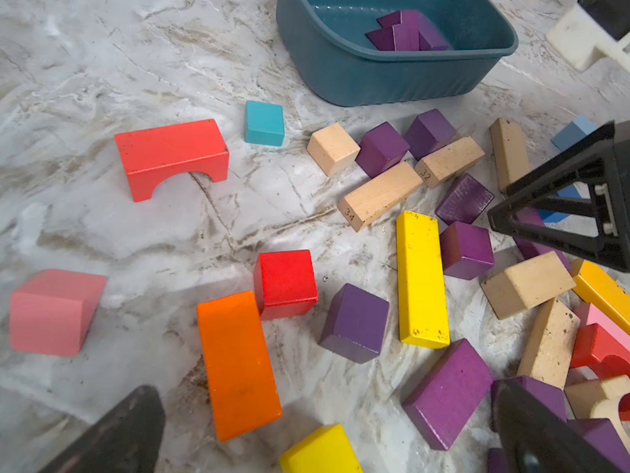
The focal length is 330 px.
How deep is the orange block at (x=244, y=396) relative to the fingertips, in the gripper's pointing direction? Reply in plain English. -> Looks like 0.037 meters.
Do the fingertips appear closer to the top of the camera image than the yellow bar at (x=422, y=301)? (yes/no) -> No.
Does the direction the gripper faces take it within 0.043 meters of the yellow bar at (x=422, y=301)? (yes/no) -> No
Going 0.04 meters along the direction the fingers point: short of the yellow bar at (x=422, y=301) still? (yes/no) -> Yes
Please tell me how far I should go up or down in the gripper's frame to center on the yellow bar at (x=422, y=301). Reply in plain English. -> For the arm to point straight at the yellow bar at (x=422, y=301), its up/down shift in gripper coordinates is 0.062 meters down.
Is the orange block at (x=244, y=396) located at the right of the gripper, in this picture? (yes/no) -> No
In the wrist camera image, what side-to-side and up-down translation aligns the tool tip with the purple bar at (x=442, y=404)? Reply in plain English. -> Go 0.064 meters to the right and 0.094 meters down.
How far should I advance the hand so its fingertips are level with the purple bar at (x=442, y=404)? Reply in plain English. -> Approx. 0.061 meters.
